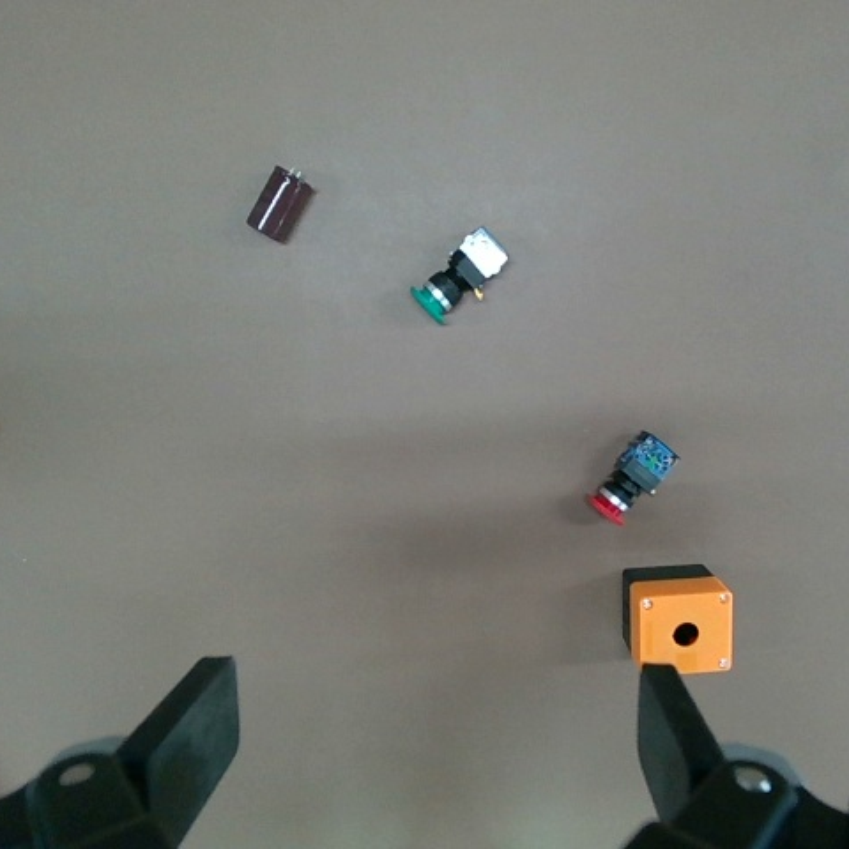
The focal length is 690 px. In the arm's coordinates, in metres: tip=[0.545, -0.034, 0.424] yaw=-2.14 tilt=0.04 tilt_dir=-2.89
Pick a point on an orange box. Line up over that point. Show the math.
Orange box: at (674, 605)
Going straight down, the gripper lands at: (456, 425)
Offset right in the image ≈ 0.177 m
Offset up in the image ≈ -0.143 m
Image right, in the arm's axes = (cos(yaw), sin(yaw)) = (cos(-2.14), sin(-2.14)) = (-0.539, -0.842)
Image up, in the arm's axes = (-sin(yaw), cos(yaw)) = (0.842, -0.539)
Move = offset right * image right + offset up * image up = 0.177 * (-0.539, -0.842) + (-0.143) * (0.842, -0.539) = (-0.216, -0.072) m
Target = tip + move = (0.545, -0.034) + (-0.216, -0.072) = (0.329, -0.106) m
Distance to move = sqrt((-0.216)^2 + (-0.072)^2) = 0.228 m
Already lined up (within 0.02 m)? 0.228 >= 0.02, so no
